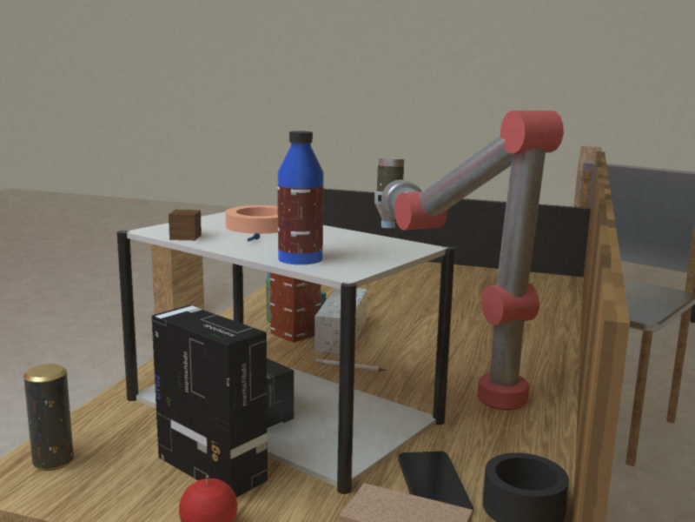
The camera's distance to the phone seen at column 433, row 478 comes out to 97.7 cm.
The distance from the camera to the spot at column 148, row 364 is 134.5 cm.
Looking at the spot at column 516, row 239 and the spot at column 387, row 232, what sits nearer the lens is the spot at column 516, row 239.
The straight-line distance between the spot at column 376, row 421 and the phone seen at column 433, row 478 is 17.2 cm.
